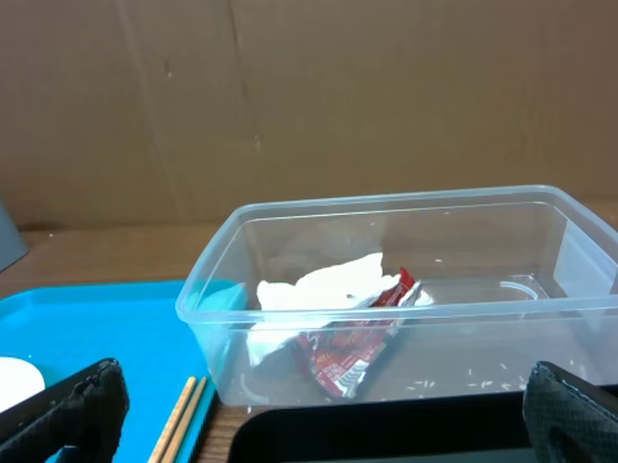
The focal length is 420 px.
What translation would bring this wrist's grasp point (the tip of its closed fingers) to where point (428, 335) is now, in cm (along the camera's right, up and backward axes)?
(7.5, -3.4, -17.7)

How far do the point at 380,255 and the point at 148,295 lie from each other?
0.268 metres

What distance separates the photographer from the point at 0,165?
0.683 m

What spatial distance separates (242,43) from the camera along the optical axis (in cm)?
54.2

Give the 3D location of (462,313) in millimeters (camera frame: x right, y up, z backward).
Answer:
(97, -51, -259)

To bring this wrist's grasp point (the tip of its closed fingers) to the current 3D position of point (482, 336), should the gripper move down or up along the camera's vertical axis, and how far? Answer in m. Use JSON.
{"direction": "down", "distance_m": 0.035}

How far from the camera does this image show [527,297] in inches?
15.84

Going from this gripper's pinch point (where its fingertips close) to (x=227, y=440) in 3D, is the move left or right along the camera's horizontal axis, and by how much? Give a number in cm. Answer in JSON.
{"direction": "left", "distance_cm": 6.2}

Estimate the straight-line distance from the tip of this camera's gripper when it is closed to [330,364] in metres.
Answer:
0.212

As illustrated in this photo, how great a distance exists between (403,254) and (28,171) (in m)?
0.613

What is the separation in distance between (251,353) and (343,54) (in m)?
0.400

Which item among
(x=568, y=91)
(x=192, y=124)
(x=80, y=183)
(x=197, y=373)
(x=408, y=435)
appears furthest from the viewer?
(x=80, y=183)

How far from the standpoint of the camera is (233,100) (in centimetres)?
58.0

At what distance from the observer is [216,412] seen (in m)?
0.329

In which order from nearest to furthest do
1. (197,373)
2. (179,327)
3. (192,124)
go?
(197,373) → (179,327) → (192,124)

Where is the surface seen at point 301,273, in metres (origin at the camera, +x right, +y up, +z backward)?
(-0.007, -0.046, -0.466)

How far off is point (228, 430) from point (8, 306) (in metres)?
0.334

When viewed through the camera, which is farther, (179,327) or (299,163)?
(299,163)

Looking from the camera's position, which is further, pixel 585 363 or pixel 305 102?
pixel 305 102

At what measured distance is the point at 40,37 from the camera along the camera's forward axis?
0.572m

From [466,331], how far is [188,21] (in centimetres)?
50.0

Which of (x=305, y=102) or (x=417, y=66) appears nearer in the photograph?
(x=417, y=66)

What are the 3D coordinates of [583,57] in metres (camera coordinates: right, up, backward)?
(0.338, 0.215, -0.497)

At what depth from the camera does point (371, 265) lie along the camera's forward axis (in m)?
0.418

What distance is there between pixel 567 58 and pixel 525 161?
13.5cm

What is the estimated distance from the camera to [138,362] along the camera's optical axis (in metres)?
0.388

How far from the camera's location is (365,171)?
1.983ft
